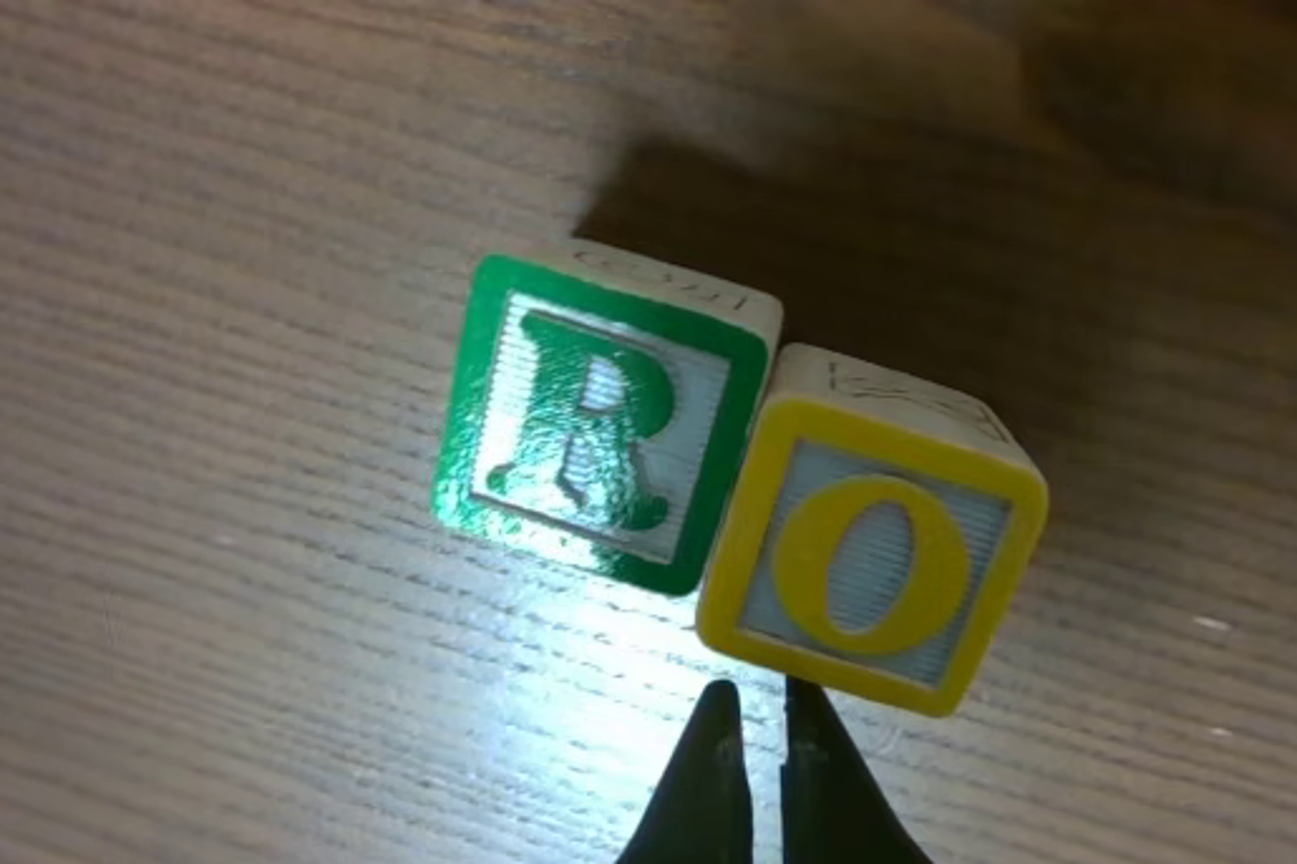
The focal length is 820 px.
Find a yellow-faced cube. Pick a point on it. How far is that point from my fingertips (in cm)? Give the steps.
Where the fingertips would meet: at (738, 749), depth ~ 9.5 cm
Yellow-faced cube: at (885, 517), depth ~ 8.0 cm
Ahead = object depth - fingertip depth = 8.0 - 9.5 = -1.5 cm
Right of the fingertips ~ 1.4 cm
Down from the fingertips ~ -2.8 cm
Distance = sqrt(ahead**2 + right**2 + down**2) = sqrt((-1.5)**2 + 1.4**2 + (-2.8)**2) = 3.5 cm
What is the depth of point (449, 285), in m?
0.110
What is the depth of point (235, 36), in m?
0.104
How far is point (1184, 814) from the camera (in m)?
0.122
